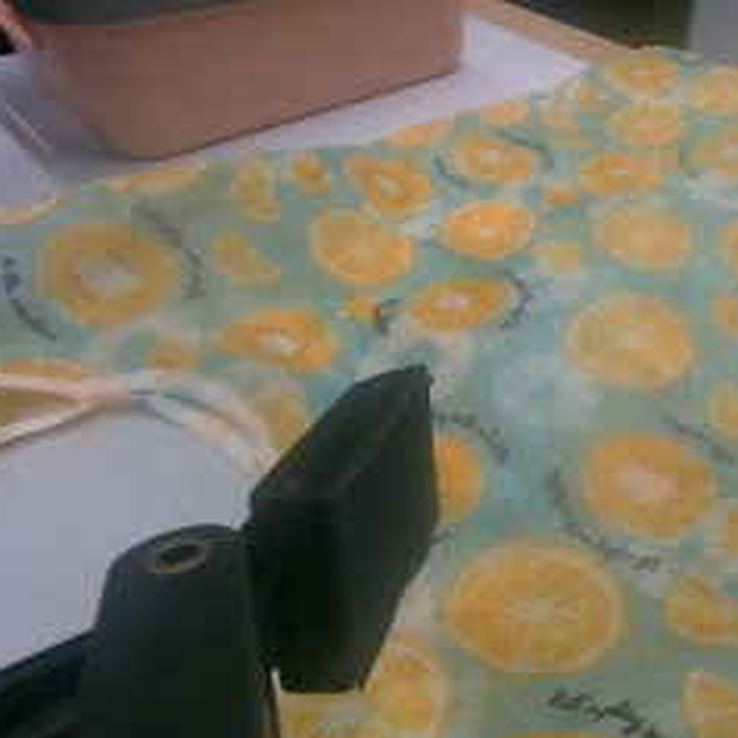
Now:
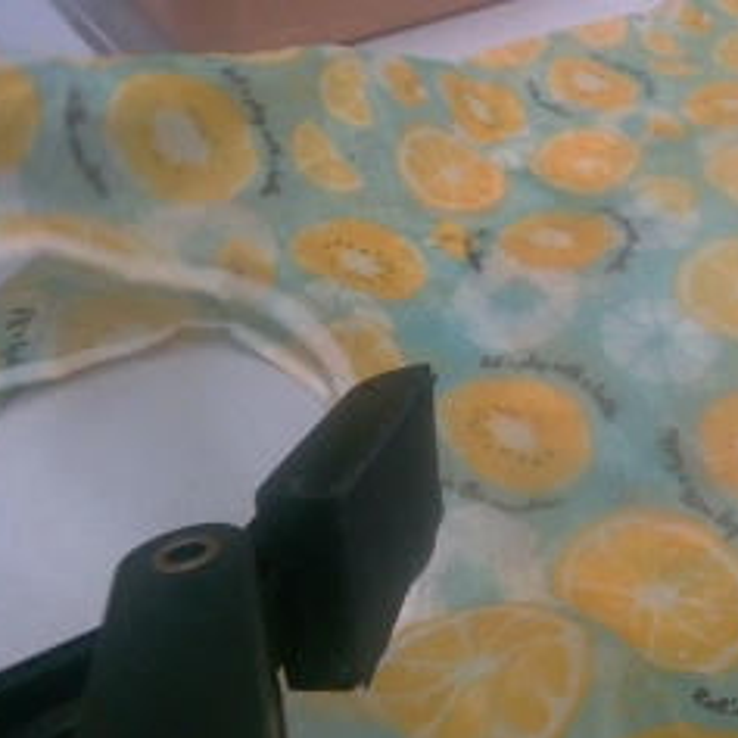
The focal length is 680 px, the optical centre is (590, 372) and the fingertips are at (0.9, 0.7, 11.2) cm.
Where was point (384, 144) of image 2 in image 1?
[295, 233]
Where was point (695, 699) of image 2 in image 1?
[552, 702]
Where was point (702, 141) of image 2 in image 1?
[593, 207]
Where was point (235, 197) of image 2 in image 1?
[161, 307]
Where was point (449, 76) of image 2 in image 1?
[359, 159]
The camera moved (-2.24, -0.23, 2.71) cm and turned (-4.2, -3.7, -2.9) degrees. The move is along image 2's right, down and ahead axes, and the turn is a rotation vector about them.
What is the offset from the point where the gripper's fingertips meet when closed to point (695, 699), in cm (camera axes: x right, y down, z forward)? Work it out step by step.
Same point in image 1: (552, 702)
Lens distortion: small
Corrected for the turn = (552, 702) rotated by (4.2, 3.7, 2.9) degrees = (582, 641)
Shift in x = 582 − 695 = -113 px
Pixels from centre = 582 − 590 = -8 px
Depth = (focal length × move right − pixels from centre × move ahead) / shift = (680 × (-2.24) − (-8) × 2.71) / (-113) = (-1523.2 − (-21.68)) / (-113) = -1501.52 / (-113) = 13.3 cm
Right of the camera = (x − centre x) × depth / focal length = (695 − 590) × 13.3 / 680 = 2.1 cm
Down from the camera = (y − centre y) × depth / focal length = (699 − 372) × 13.3 / 680 = 6.4 cm
Offset = (right, down, depth) − fingertips = (2.1, 6.4, 13.3) − (0.9, 0.7, 11.2) = (1.2, 5.7, 2.1) cm
Between the fingers? no
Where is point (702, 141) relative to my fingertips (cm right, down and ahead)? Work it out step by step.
Same point in image 1: (593, 207)
Lens distortion: small
Corrected for the turn = (593, 207) rotated by (4.2, 3.7, 2.9) degrees = (647, 154)
Shift in x = 647 − 702 = -55 px
Pixels from centre = 647 − 590 = 57 px
Depth = (focal length × move right − pixels from centre × move ahead) / shift = (680 × (-2.24) − 57 × 2.71) / (-55) = (-1523.2 − 154.47) / (-55) = -1677.67 / (-55) = 30.5 cm
Right of the camera = (x − centre x) × depth / focal length = (702 − 590) × 30.5 / 680 = 5.0 cm
Down from the camera = (y − centre y) × depth / focal length = (141 − 372) × 30.5 / 680 = -10.4 cm
Offset = (right, down, depth) − fingertips = (5.0, -10.4, 30.5) − (0.9, 0.7, 11.2) = (4.1, -11.1, 19.3) cm
Between the fingers? no
